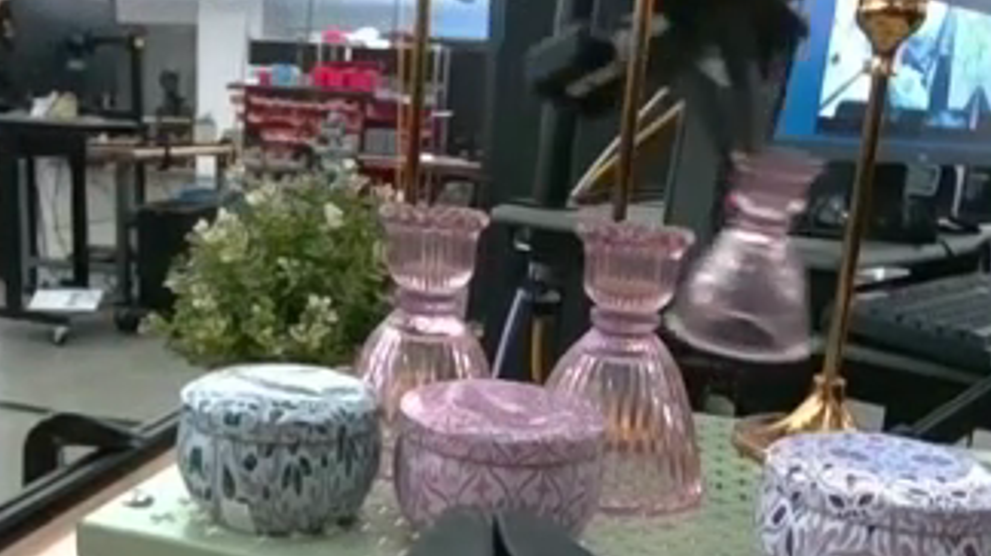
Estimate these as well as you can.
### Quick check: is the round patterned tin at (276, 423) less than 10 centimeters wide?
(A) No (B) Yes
(B) Yes

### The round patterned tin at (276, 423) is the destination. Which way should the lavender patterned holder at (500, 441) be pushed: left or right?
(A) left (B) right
(A) left

